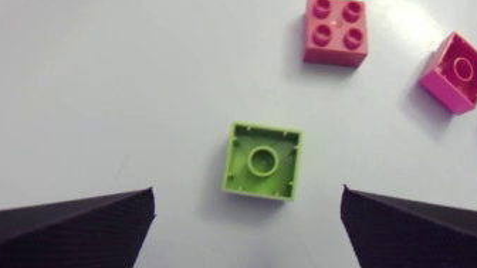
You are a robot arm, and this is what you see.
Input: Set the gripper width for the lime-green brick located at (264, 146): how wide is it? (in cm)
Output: Best guess: 3.2 centimeters.
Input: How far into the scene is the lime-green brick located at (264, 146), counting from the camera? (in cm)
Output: That's 13.9 centimeters.
